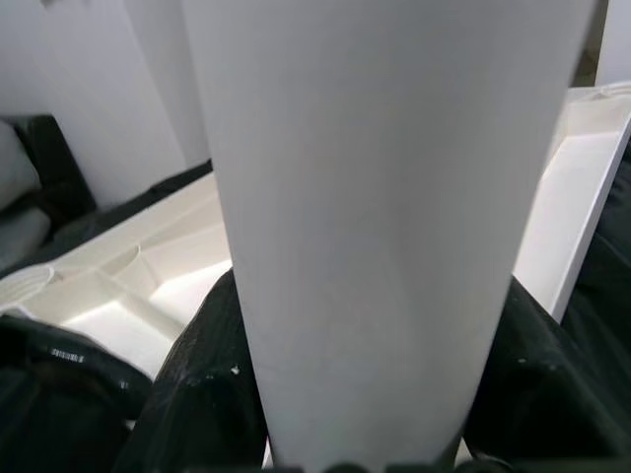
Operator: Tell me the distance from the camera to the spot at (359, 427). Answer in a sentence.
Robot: I'd estimate 5.7 cm.
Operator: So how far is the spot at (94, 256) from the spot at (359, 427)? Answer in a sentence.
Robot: That's roughly 35.2 cm.
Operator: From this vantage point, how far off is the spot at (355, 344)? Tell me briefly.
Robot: Estimated at 5.2 cm.
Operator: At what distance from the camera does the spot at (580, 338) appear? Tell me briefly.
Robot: Looks like 24.1 cm.
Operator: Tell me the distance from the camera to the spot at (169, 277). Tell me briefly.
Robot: Roughly 33.6 cm from the viewpoint.
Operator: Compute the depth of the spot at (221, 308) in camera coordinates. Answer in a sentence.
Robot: The spot at (221, 308) sits about 6.8 cm away.
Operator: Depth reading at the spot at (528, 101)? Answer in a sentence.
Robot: Its depth is about 5.0 cm.
